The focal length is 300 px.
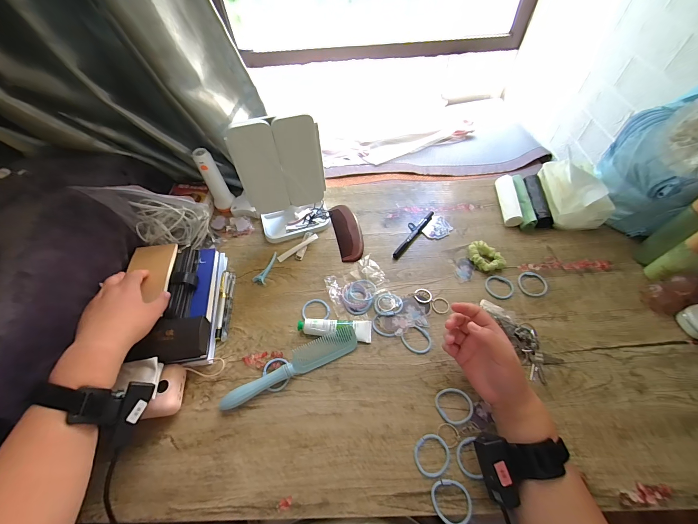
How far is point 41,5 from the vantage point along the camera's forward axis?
39.6 cm

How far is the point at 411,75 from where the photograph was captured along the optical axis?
1187 mm

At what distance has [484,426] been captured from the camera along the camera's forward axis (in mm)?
420

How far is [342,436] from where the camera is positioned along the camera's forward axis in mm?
421

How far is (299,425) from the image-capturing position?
0.429 m

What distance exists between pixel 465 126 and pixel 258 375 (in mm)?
1099

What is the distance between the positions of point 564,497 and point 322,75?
4.326 ft

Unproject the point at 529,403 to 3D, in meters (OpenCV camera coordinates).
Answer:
(0.221, 0.173, 0.367)

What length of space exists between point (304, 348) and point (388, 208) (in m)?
0.354

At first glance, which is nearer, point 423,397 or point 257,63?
point 423,397

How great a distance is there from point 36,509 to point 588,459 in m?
0.606

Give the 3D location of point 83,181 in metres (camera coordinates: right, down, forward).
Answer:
(-0.425, -0.128, 0.479)

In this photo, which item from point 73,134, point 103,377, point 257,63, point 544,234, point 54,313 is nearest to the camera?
point 103,377

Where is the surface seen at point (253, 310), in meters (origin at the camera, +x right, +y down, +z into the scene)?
(-0.171, 0.087, 0.537)

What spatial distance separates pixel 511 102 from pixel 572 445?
4.058 feet

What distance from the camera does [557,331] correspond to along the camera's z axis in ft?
1.616

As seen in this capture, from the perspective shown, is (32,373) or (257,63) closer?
(32,373)

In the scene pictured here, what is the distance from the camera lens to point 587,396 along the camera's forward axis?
438 mm

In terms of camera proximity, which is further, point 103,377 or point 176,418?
point 176,418

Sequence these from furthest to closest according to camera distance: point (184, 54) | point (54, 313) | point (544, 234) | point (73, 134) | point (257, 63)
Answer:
1. point (257, 63)
2. point (544, 234)
3. point (73, 134)
4. point (184, 54)
5. point (54, 313)

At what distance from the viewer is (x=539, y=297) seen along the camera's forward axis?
528 millimetres

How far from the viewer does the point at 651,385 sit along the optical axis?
1.426ft

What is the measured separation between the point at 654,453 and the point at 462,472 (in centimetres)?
25.3
